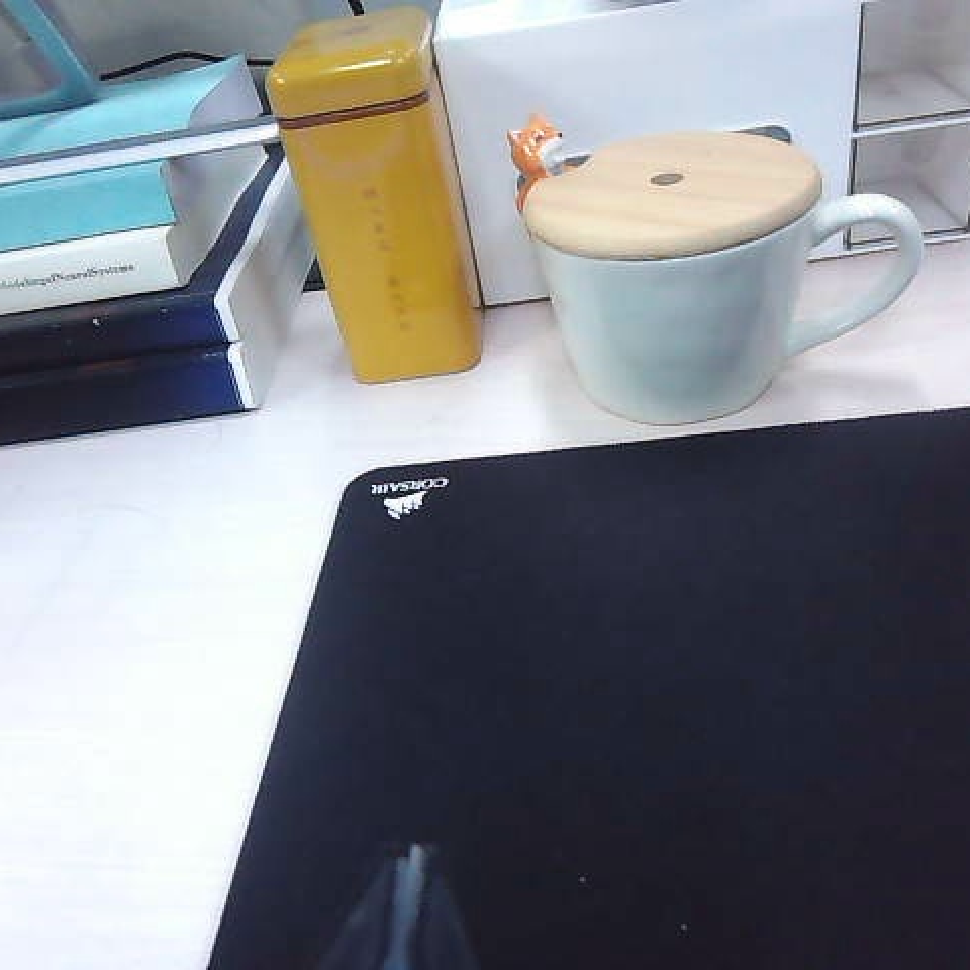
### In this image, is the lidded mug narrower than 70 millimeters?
Nope.

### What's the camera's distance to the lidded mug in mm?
291

